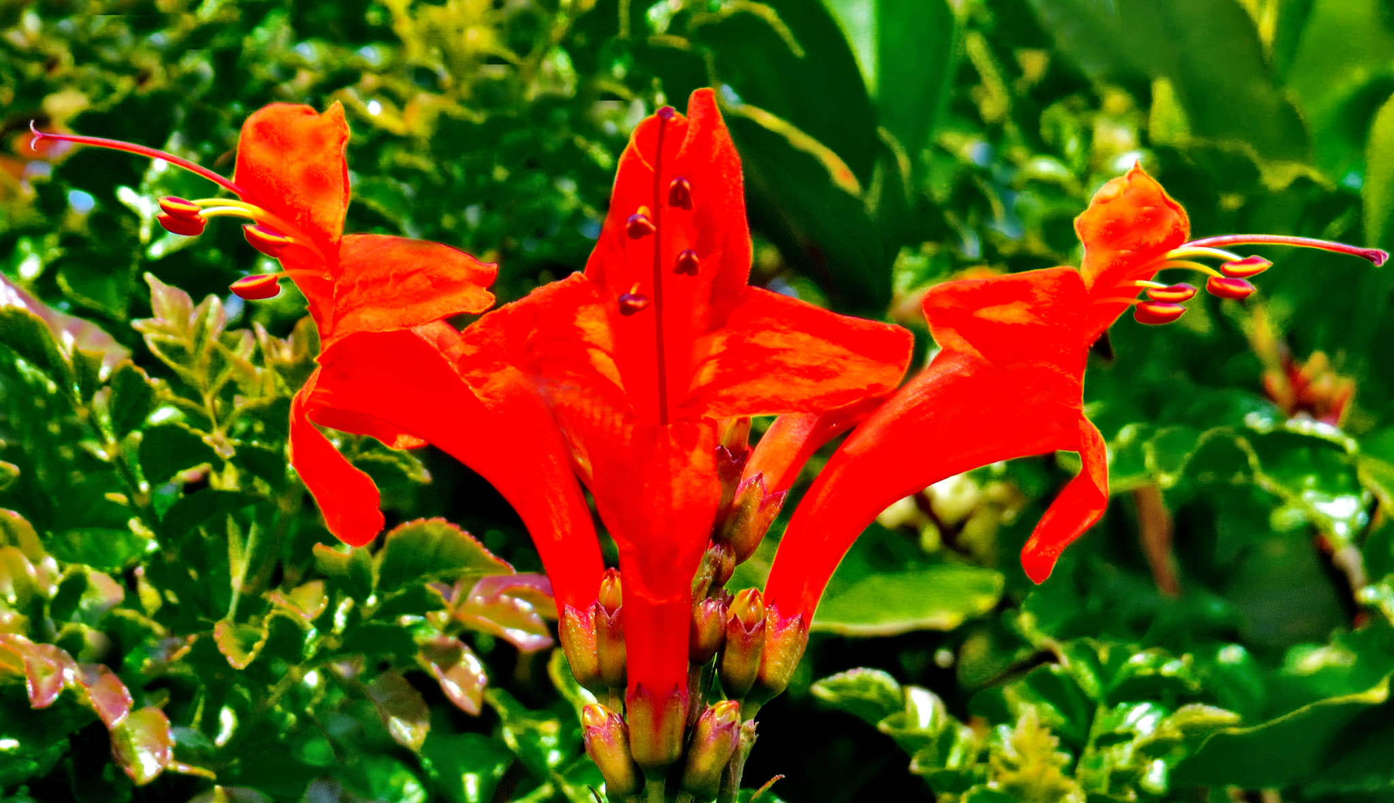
The z-distance from the camera to the green leaf located at (x=909, y=599) is 15.4 centimetres.
Comparing pixel (x=844, y=274) with pixel (x=990, y=320), the object at greater depth is pixel (x=844, y=274).
Going straight from the green leaf located at (x=909, y=599) to pixel (x=638, y=688) covers 5.0 centimetres.
A string stretched from pixel (x=844, y=274) to pixel (x=320, y=203) would measure 8.3 centimetres.
Along the camera's viewing axis, pixel (x=320, y=203) is 11.1 centimetres out.
